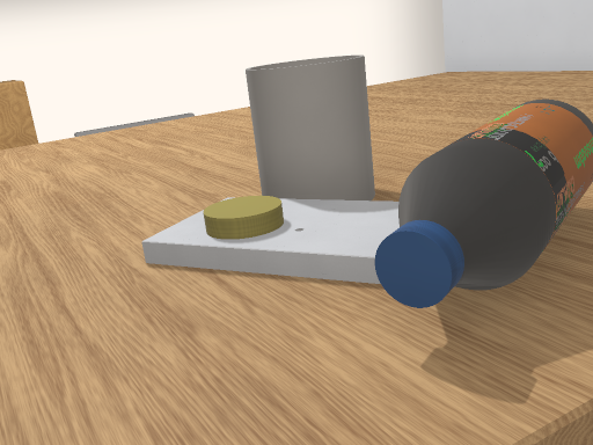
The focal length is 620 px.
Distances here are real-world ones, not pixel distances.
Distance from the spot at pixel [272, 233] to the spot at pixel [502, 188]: 0.140 m
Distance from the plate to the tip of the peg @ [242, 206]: 0.012 m
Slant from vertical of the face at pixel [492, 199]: 37°
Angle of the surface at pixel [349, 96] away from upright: 0°
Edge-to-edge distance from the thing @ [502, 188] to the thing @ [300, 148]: 0.080 m
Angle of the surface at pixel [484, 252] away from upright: 5°
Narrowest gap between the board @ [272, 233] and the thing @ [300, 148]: 0.005 m
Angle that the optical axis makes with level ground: 17°
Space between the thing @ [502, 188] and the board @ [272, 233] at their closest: 0.009 m
